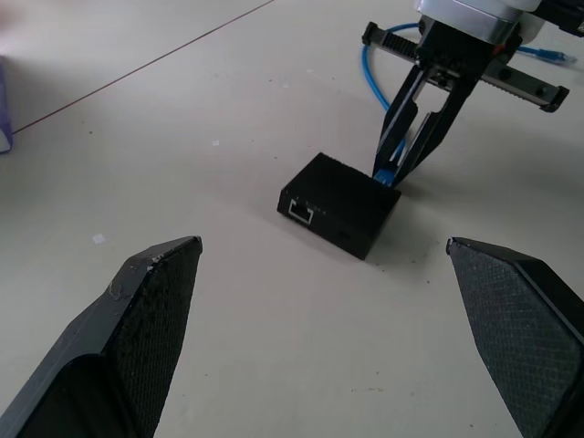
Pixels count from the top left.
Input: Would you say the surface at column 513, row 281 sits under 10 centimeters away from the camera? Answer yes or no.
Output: Yes.
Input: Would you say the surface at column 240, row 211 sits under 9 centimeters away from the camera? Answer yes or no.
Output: No.
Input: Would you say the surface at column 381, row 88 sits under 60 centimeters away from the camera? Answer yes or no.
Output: Yes.
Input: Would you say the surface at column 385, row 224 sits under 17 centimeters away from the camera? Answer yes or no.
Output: No.
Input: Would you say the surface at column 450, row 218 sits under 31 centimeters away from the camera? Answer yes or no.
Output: Yes.
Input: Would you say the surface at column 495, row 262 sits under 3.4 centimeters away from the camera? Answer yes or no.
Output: No.
